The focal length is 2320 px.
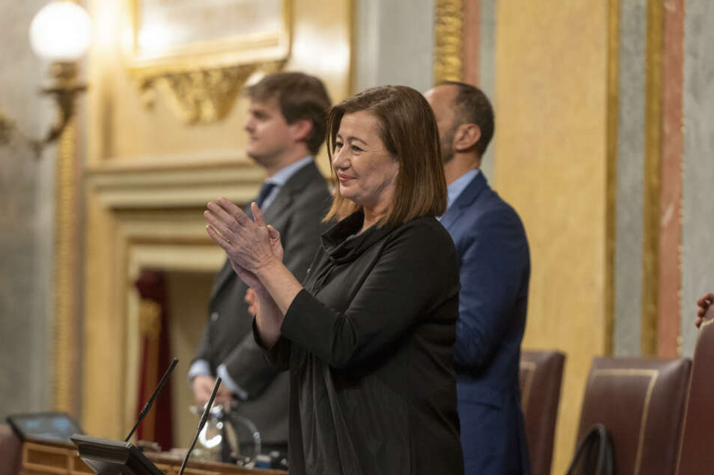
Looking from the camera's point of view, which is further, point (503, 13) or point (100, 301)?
point (100, 301)

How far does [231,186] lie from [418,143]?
20.1 feet

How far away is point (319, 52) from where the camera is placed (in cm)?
922

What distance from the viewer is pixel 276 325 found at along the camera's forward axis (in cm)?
394

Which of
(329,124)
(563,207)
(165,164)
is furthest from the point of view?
(165,164)

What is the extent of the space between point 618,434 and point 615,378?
175mm

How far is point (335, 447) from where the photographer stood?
12.3 ft

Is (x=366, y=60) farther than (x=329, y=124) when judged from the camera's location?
Yes

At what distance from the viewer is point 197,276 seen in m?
11.6

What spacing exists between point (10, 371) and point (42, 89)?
5.72 ft

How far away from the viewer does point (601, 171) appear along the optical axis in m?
7.31

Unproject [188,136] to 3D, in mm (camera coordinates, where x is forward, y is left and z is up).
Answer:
(10705, 777, 465)

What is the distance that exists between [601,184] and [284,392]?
1.67 m

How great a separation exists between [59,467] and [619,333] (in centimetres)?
273

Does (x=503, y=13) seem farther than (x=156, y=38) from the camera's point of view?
No

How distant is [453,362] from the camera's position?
5.04m

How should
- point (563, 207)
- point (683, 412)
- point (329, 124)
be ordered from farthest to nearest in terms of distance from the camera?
point (563, 207)
point (683, 412)
point (329, 124)

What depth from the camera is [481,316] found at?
502 centimetres

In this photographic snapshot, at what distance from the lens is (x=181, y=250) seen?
10947 millimetres

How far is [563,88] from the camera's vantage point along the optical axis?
25.0 ft

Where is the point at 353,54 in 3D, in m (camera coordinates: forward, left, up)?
(8.90, 0.01, 0.70)

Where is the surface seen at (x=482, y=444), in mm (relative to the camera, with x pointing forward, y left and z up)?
(5073, -275, -453)

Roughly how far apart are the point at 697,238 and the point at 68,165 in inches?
219
